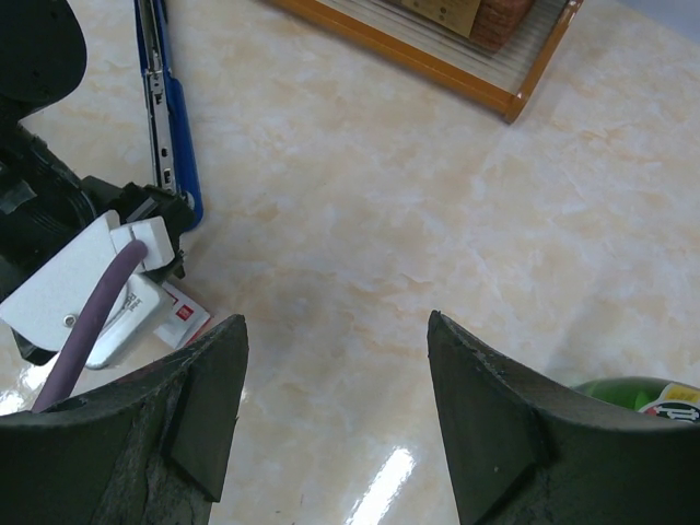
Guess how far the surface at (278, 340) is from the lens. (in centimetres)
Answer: ~33.7 cm
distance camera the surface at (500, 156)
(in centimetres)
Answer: ~39.5 cm
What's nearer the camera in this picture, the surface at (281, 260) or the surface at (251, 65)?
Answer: the surface at (281, 260)
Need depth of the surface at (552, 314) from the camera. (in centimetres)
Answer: ~35.2 cm
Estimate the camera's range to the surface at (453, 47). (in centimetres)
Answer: ~42.5 cm
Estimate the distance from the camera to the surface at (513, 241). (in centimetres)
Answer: ~37.0 cm
